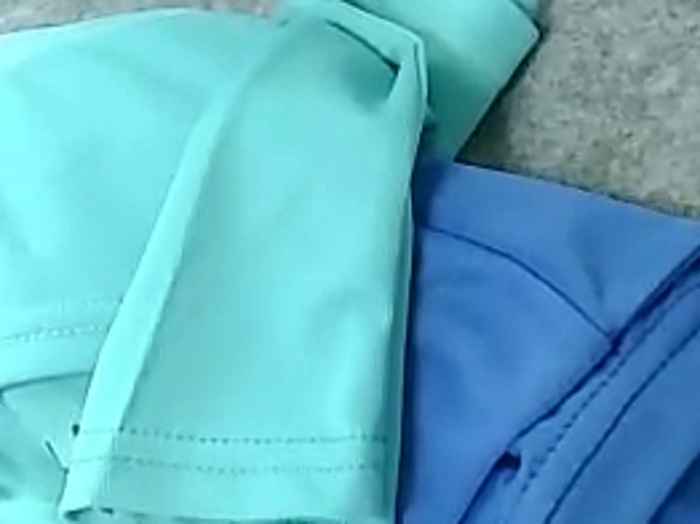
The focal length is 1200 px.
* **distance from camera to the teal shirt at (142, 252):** 0.278m.
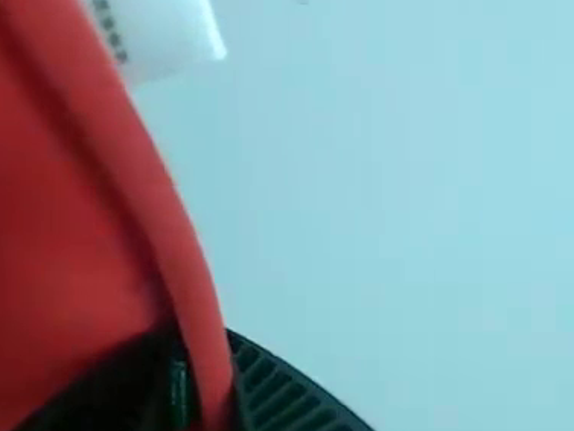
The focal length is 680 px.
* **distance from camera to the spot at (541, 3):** 0.252m.
